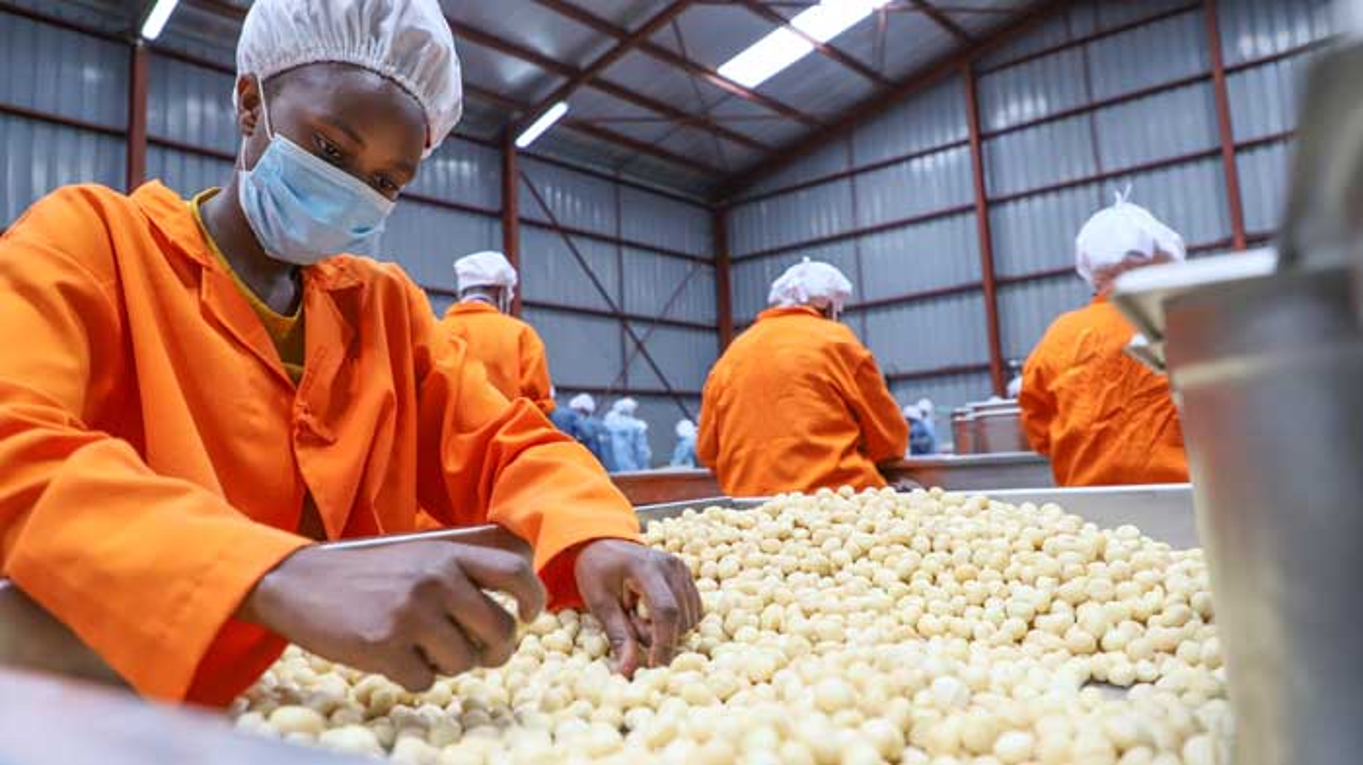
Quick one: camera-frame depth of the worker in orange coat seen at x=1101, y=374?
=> Roughly 129.2 inches.
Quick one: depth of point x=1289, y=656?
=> Roughly 42.6 inches.
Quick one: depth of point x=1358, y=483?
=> Roughly 41.4 inches.
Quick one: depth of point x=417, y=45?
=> Roughly 73.4 inches.
